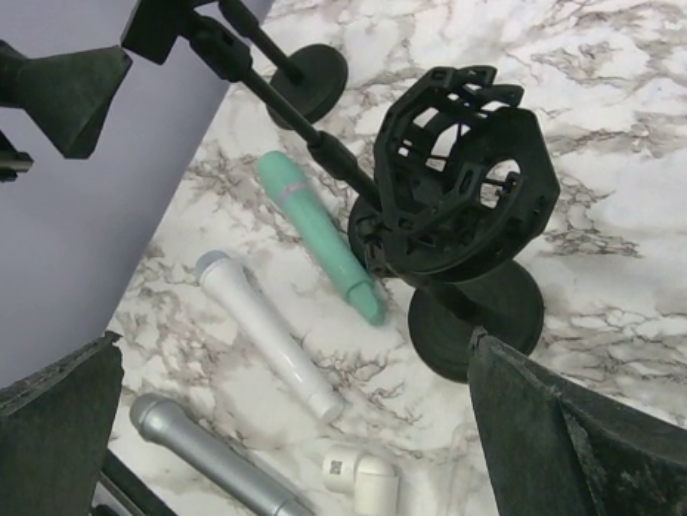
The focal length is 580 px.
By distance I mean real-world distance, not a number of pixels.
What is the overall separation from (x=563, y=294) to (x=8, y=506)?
1.391 feet

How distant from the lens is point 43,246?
0.69 meters

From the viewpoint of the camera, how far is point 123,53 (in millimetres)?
323

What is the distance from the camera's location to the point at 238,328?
61.1 cm

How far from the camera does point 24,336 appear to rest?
0.69m

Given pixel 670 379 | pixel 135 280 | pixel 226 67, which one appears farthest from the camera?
pixel 135 280

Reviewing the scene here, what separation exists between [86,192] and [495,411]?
0.69m

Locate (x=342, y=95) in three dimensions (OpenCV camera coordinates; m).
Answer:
(-0.002, -0.183, 0.661)

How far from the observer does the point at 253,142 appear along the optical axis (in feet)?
2.34

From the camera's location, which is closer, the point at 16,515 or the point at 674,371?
the point at 16,515

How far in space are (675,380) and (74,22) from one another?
0.69 meters

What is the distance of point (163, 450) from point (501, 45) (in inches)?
21.15

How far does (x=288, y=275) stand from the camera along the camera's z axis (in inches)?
23.72

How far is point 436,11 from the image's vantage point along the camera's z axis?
2.078 feet

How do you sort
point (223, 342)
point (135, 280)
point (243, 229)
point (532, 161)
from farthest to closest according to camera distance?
point (135, 280)
point (243, 229)
point (223, 342)
point (532, 161)

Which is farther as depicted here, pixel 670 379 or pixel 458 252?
pixel 670 379

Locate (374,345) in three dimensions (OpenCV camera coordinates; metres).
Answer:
(0.027, 0.078, 0.519)

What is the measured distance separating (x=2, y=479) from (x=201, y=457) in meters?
0.47

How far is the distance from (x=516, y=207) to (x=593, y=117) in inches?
11.35

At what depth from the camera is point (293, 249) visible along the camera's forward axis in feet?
2.01

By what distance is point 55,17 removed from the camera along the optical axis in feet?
2.10

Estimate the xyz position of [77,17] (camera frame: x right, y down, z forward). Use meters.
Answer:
(-0.306, -0.277, 0.657)
